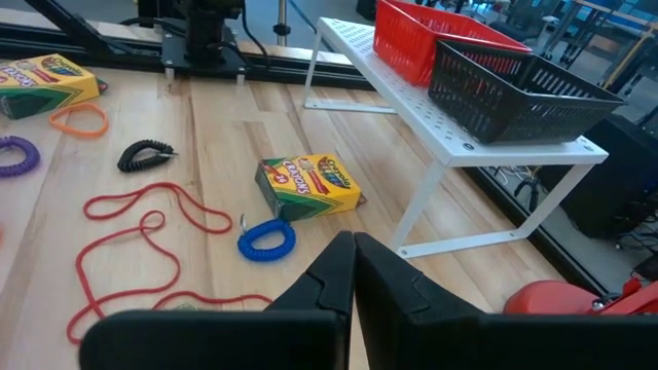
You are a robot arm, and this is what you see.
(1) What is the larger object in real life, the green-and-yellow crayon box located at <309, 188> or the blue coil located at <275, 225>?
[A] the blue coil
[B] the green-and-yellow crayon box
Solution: [B] the green-and-yellow crayon box
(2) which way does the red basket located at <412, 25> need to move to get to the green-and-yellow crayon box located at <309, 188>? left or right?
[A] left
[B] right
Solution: [A] left
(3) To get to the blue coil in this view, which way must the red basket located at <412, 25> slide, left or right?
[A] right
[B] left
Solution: [B] left
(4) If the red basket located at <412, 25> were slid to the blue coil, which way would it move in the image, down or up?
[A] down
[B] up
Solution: [A] down
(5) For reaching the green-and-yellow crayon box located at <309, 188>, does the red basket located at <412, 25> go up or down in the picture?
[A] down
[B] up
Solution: [A] down
